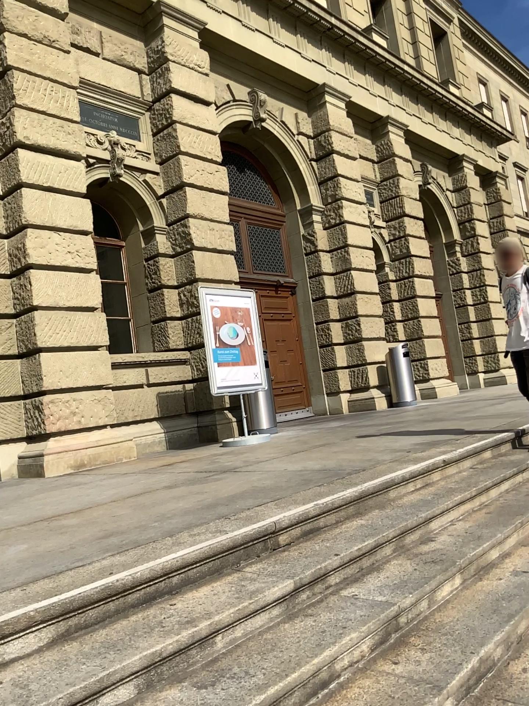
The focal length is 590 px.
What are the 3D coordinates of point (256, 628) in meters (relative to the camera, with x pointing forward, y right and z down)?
(2.16, -0.03, 1.04)

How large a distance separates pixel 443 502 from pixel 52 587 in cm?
231

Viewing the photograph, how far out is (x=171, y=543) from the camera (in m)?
2.50

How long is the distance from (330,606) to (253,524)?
0.61 meters

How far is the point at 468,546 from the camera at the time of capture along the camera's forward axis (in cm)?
294

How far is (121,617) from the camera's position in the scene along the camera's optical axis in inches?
82.0

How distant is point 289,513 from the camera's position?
3.10 meters

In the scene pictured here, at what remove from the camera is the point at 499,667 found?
7.04 ft

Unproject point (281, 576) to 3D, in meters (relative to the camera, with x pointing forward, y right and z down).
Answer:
(2.43, 0.07, 0.95)

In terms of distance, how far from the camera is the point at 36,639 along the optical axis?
1892 millimetres

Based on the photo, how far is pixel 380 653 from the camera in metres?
2.16

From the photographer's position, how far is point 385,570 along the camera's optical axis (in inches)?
105

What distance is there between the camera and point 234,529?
2.71 metres

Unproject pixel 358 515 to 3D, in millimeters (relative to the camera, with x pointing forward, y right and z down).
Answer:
(3209, 519, 930)
